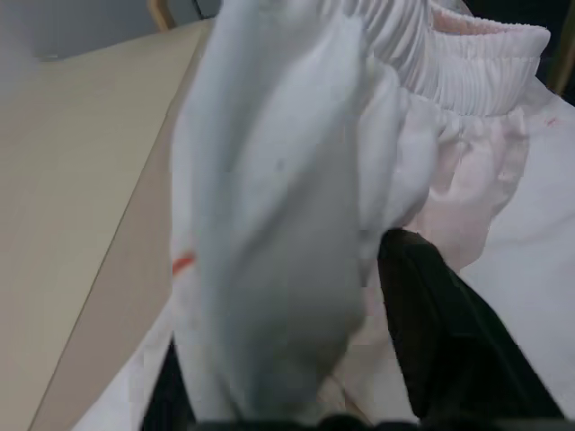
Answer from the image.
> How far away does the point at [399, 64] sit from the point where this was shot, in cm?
11.0 centimetres
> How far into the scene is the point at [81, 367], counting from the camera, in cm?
25.2 centimetres
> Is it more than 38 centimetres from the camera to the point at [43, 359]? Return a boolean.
false
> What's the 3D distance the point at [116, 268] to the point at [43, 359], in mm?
84 millimetres
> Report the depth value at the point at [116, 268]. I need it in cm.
30.8 centimetres
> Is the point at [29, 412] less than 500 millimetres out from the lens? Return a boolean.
true
